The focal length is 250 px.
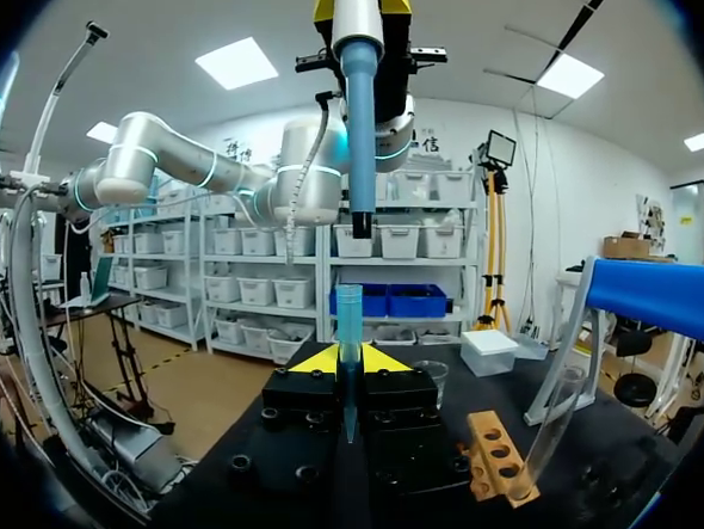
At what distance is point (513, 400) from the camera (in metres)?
0.347

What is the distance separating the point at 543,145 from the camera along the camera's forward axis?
2021 millimetres

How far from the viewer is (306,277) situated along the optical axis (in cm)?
223.3

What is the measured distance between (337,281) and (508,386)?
6.382 feet

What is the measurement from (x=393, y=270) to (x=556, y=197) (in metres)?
2.077

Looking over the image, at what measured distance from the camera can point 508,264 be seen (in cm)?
214.9

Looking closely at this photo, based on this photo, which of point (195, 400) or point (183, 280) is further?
point (183, 280)

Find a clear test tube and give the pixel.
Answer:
[556, 425]

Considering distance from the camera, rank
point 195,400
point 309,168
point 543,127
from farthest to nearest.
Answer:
1. point 543,127
2. point 195,400
3. point 309,168

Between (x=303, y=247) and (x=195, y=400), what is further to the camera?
(x=303, y=247)

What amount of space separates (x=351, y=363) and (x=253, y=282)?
2027mm

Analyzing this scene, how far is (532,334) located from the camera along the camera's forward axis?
82.92 inches

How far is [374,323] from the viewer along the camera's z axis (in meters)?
2.136

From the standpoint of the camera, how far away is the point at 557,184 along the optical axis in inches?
79.95

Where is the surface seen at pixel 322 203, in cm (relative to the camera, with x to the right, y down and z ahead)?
(-4.2, -8.8, 35.4)

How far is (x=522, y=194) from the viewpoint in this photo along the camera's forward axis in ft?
6.849

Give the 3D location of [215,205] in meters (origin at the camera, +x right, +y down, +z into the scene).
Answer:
(-1.235, -0.518, 1.992)

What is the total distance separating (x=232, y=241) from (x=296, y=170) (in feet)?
6.357
